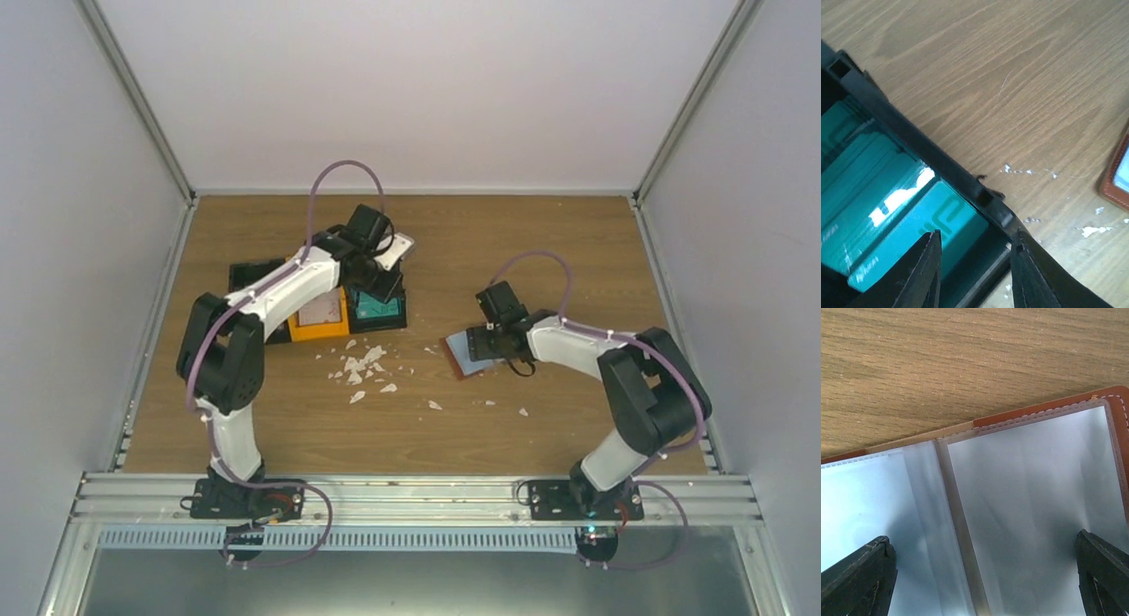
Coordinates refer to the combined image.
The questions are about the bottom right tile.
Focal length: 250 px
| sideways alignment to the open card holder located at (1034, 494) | right by 2 centimeters |
